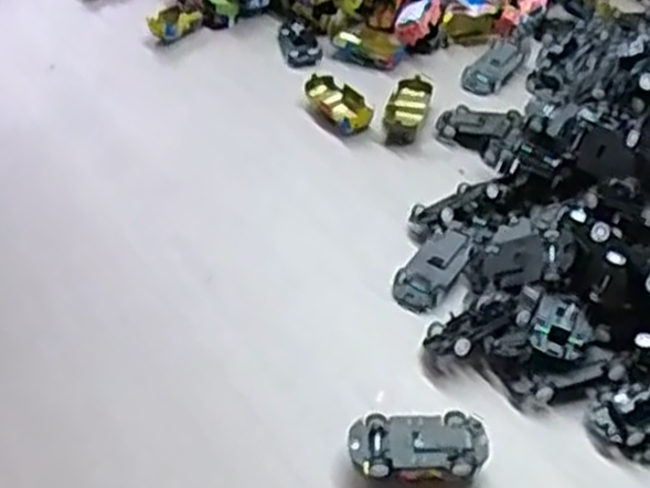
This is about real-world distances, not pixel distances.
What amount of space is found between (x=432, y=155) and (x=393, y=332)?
0.552 feet

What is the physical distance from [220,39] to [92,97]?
0.458 ft

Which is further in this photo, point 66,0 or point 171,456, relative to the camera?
point 66,0

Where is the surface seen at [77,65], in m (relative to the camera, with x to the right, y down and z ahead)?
(-0.190, -0.137, 0.676)

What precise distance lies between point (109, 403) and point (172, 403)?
0.031m

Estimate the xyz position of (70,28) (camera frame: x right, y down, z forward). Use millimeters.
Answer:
(-213, -180, 731)

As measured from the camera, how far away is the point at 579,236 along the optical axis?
46.8 centimetres

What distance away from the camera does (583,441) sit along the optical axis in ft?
1.418

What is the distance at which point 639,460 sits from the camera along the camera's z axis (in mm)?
421

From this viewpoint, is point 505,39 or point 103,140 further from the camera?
point 505,39

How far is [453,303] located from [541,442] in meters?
0.095

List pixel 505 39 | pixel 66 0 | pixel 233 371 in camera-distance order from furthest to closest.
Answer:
pixel 66 0 → pixel 505 39 → pixel 233 371

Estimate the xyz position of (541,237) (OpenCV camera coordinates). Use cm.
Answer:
(11.8, -0.3, 48.3)

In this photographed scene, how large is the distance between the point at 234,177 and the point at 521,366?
0.234 metres

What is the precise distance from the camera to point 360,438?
410 mm

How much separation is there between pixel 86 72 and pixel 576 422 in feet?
1.437

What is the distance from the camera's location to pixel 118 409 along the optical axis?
1.439 feet

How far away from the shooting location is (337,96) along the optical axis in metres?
0.642

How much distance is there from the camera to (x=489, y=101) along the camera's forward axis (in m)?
0.651

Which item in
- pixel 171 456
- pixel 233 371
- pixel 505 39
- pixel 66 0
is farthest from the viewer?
pixel 66 0

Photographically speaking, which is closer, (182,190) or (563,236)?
(563,236)

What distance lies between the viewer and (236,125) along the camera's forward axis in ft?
2.092

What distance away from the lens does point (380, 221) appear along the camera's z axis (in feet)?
1.818
